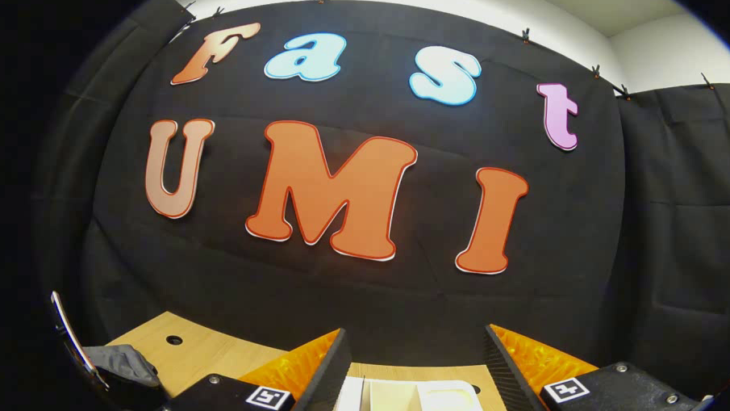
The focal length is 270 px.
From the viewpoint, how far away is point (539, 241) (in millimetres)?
618

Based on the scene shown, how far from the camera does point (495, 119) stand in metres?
0.62

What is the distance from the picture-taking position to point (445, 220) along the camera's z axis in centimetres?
60.7

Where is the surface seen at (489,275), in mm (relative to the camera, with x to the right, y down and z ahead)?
(330, 213, 614)

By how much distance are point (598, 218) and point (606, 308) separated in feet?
1.45

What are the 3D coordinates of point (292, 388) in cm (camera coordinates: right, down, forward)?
(-3.3, 8.0, 7.6)

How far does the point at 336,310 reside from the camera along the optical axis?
0.62m

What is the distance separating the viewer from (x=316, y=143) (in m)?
0.60

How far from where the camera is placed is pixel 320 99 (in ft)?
2.03

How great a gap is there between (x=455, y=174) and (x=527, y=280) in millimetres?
416

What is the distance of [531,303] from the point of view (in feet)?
2.02

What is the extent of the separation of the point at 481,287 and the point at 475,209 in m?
0.24

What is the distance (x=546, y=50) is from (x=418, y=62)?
0.58 meters

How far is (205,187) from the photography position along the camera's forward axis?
0.60m

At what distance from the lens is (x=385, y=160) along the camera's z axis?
1.969 ft

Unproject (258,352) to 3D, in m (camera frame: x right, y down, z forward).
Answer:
(-0.336, 0.471, 0.602)

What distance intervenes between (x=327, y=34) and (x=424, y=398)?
3.453ft

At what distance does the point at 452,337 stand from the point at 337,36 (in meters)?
1.08
